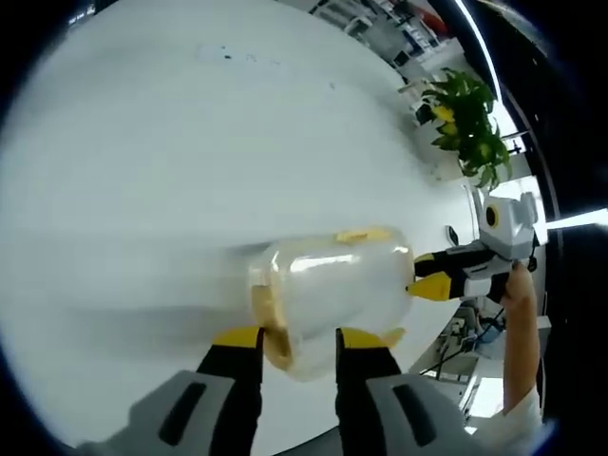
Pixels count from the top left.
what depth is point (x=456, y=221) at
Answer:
637 mm
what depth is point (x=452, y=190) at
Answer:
695 mm
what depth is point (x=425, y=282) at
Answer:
177 mm
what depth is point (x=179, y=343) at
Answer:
137 mm
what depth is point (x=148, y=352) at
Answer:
118 mm
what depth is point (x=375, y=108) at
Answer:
398 mm
